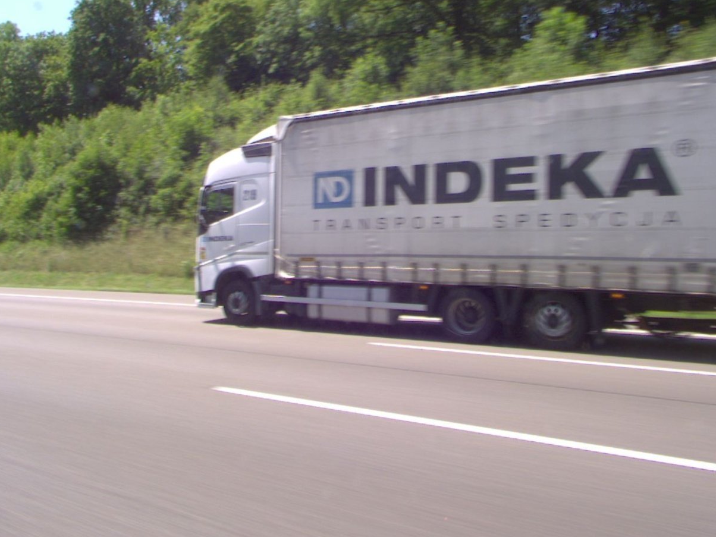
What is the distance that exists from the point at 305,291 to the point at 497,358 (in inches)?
168

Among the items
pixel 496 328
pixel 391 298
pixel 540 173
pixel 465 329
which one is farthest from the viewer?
pixel 465 329

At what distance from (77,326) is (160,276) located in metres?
14.7

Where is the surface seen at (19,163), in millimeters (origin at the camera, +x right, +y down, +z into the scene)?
(-25374, -7519, 42435)

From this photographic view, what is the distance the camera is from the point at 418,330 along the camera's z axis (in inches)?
447

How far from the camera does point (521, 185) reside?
30.0 feet

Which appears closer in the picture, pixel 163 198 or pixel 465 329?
pixel 465 329

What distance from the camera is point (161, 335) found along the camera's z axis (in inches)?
417

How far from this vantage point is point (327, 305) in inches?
436

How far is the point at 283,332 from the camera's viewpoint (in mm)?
11004

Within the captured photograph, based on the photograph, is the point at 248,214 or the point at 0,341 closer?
the point at 0,341

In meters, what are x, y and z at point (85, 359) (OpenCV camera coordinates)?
(-3.89, 1.25, 8.19)

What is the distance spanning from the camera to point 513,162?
9.22 m

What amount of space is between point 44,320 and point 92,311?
1.78 meters

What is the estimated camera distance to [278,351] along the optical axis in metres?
8.94

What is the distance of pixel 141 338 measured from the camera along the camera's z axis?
1017 cm

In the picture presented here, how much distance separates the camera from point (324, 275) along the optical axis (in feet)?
36.0

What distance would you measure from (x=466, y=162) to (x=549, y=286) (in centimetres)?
230

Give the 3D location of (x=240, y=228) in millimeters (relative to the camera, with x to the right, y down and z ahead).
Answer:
(-2437, -799, 11981)

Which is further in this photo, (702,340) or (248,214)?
(248,214)

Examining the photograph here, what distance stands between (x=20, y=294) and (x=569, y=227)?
20.1 m

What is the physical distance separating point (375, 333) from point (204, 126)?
1098 inches

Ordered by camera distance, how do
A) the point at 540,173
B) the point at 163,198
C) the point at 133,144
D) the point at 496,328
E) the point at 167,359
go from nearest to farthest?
the point at 167,359 < the point at 540,173 < the point at 496,328 < the point at 163,198 < the point at 133,144
